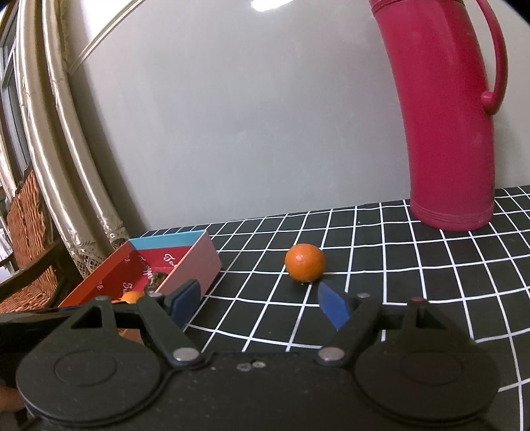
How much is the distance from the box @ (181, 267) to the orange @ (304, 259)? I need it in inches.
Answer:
5.1in
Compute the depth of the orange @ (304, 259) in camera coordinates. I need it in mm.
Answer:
237mm
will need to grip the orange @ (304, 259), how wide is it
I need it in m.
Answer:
0.042m
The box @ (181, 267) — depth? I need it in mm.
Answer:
254mm
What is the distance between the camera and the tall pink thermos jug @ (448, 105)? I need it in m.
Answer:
0.176m
